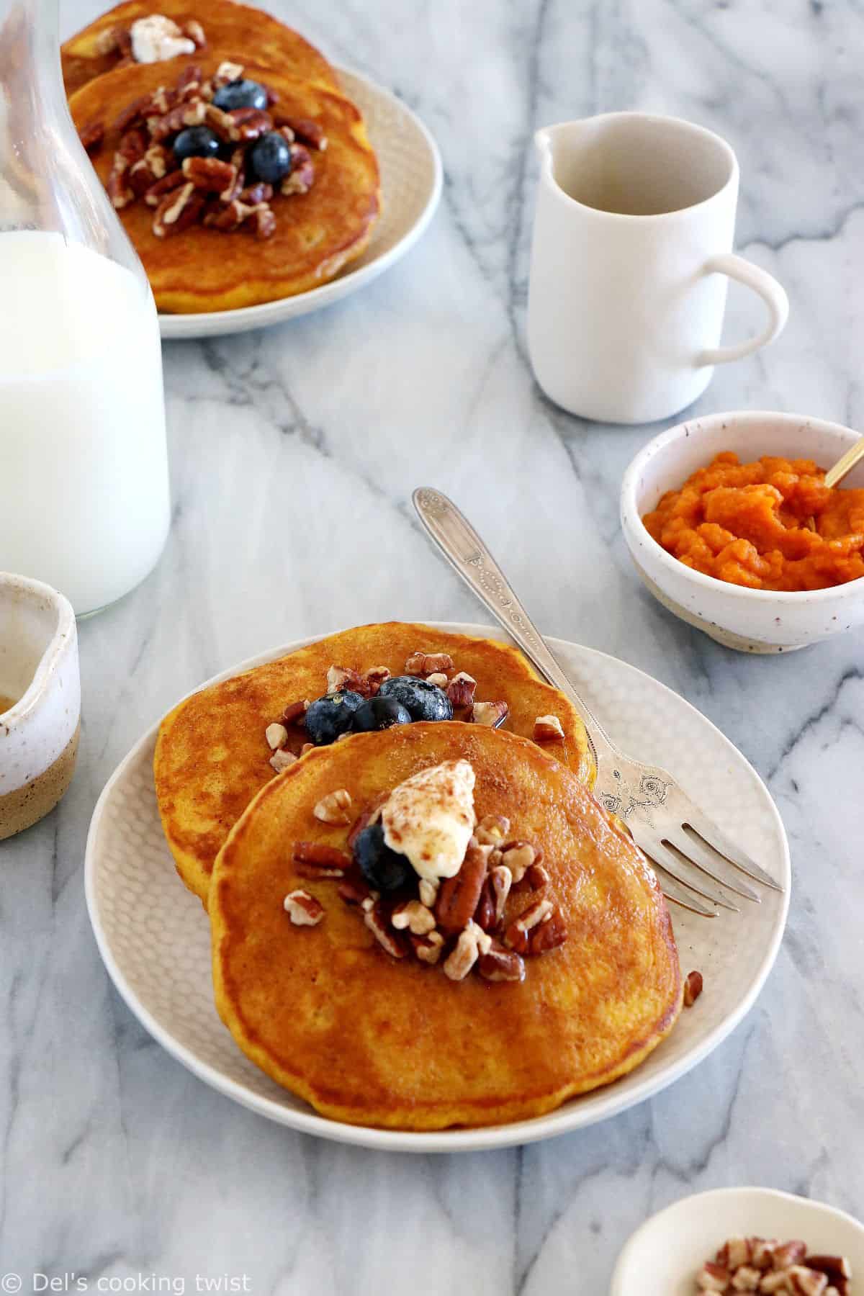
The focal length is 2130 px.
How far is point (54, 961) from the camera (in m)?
0.651
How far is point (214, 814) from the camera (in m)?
0.650
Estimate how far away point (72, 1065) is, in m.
0.624
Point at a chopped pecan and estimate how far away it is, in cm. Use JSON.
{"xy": [461, 891], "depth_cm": 59.1}
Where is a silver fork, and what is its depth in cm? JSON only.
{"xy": [615, 770], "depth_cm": 68.0}
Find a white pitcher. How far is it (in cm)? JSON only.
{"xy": [635, 266], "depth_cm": 80.0}
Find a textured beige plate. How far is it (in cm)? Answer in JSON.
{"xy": [179, 926], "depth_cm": 64.7}
